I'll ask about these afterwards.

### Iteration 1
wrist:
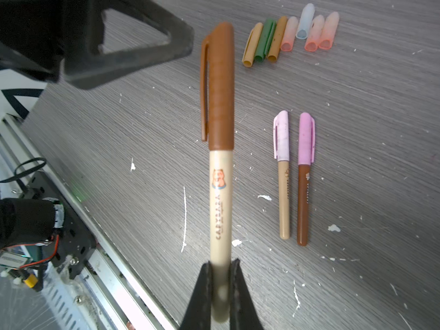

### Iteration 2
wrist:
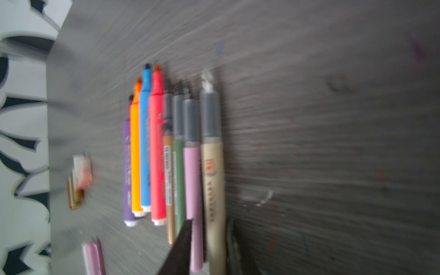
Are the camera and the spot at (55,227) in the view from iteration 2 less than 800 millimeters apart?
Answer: Yes.
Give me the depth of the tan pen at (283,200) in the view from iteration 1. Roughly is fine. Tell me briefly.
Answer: Roughly 203 millimeters.

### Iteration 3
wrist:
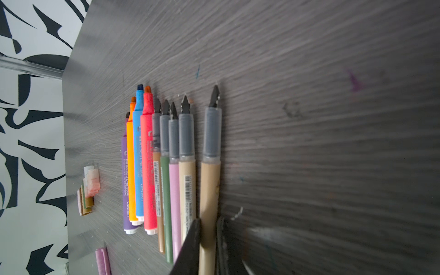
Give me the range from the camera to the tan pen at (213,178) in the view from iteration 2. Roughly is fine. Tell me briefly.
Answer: Close to 88 millimeters.
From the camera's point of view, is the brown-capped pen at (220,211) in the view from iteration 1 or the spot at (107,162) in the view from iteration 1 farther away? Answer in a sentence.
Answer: The spot at (107,162) in the view from iteration 1 is deeper.
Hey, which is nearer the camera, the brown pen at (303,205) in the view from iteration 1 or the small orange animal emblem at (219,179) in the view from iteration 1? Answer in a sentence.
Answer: The small orange animal emblem is in front.
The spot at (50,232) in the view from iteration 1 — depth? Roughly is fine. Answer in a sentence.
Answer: It's 285 millimeters away.
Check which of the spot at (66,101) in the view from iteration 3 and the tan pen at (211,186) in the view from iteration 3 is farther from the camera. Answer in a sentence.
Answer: The spot at (66,101) in the view from iteration 3 sits farther back.
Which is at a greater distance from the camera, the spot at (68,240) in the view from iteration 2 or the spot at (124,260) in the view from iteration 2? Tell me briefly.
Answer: Farther: the spot at (68,240) in the view from iteration 2
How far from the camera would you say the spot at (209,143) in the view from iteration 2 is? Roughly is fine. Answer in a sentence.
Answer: It's about 89 millimeters away.
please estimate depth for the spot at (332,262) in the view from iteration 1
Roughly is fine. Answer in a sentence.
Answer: I'd say 186 millimeters.
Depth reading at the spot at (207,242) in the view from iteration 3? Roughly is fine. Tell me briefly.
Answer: 92 millimeters from the camera.
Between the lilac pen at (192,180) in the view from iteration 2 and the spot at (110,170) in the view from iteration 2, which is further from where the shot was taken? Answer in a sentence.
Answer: That would be the spot at (110,170) in the view from iteration 2.
